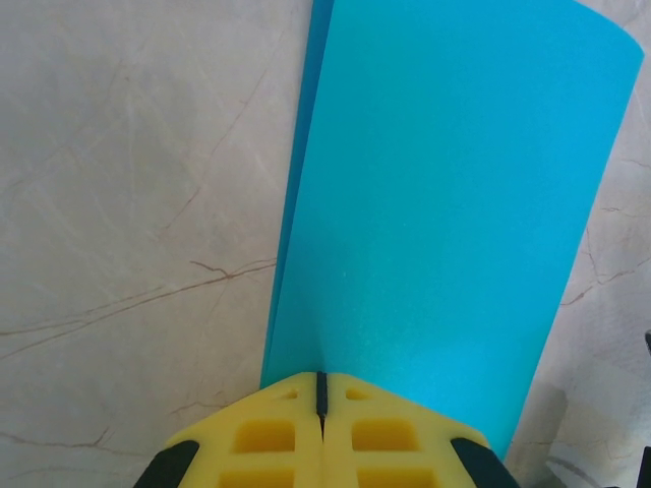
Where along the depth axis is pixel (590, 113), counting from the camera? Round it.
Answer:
0.12 meters
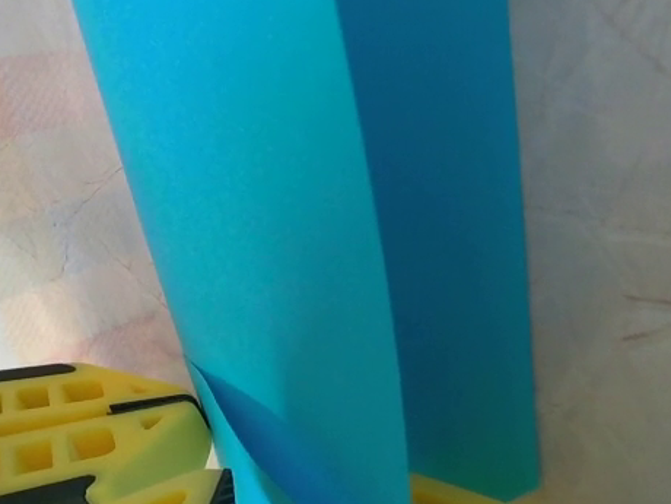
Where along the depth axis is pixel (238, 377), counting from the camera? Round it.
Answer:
0.11 meters
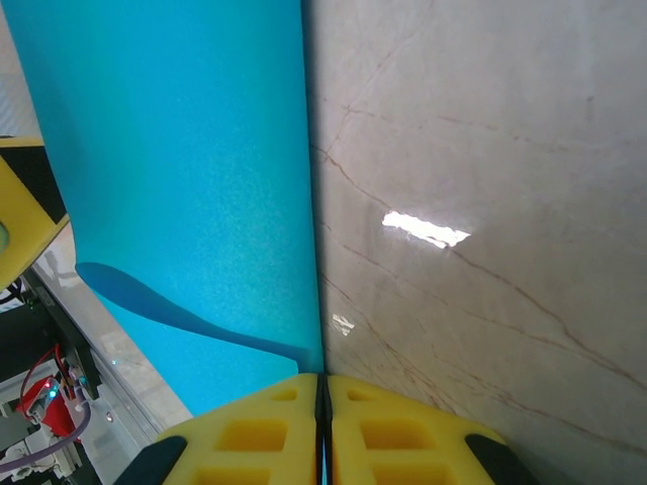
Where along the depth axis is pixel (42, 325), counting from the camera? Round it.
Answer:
0.38 meters
